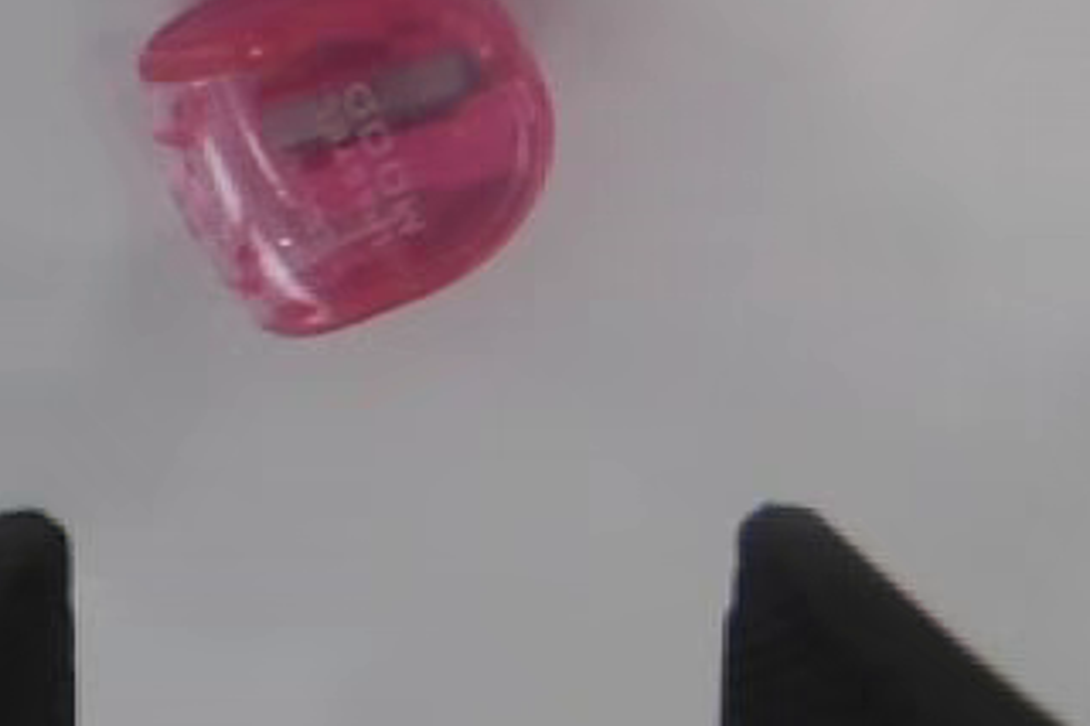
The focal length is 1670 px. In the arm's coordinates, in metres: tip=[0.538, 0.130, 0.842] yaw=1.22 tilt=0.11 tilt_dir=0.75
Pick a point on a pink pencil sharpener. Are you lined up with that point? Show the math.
Pink pencil sharpener: at (352, 110)
Going straight down, the gripper lands at: (344, 270)
Offset right in the picture ≈ 0.000 m
Offset up in the picture ≈ 0.016 m
Picture right, in the arm's axes = (cos(yaw), sin(yaw)) = (cos(1.22), sin(1.22)) = (0.344, 0.939)
Picture up, in the arm's axes = (-sin(yaw), cos(yaw)) = (-0.939, 0.344)
Move = offset right × picture right + offset up × picture up = 0.000 × (0.344, 0.939) + 0.016 × (-0.939, 0.344) = (-0.015, 0.006) m
Target = tip + move = (0.538, 0.130) + (-0.015, 0.006) = (0.523, 0.136) m
Distance to move = √((-0.015)² + 0.006²) = 0.016 m
Lined up (within 0.02 m)? 0.016 < 0.02, so yes
